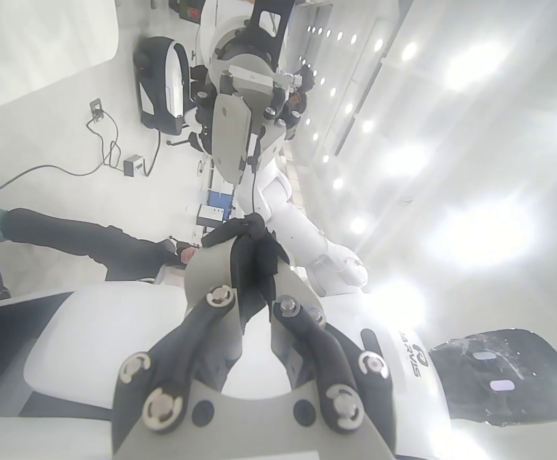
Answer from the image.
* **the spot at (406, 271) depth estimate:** 4.83 m
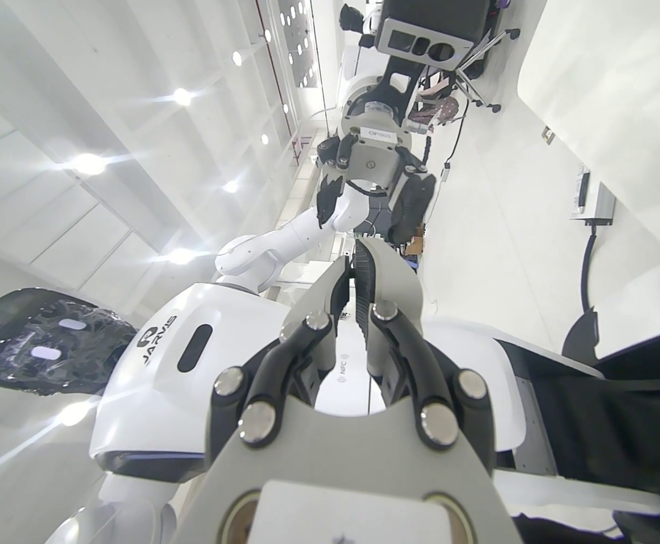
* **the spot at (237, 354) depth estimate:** 0.39 m
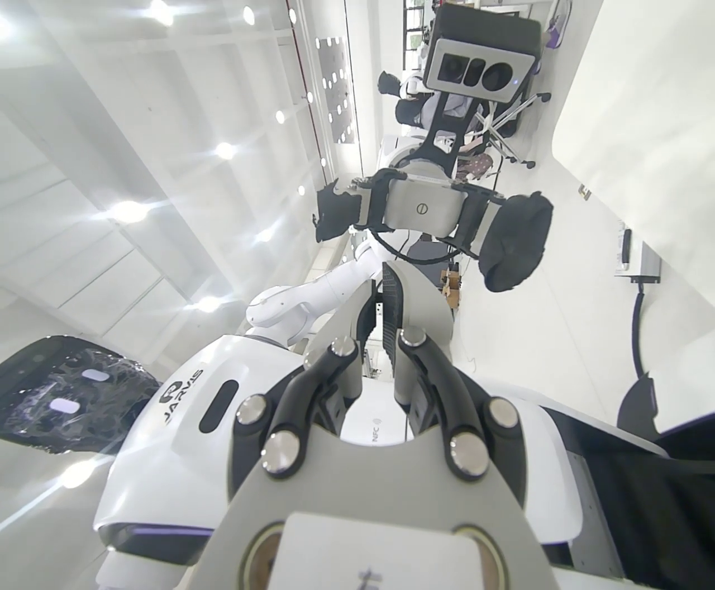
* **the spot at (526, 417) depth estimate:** 0.33 m
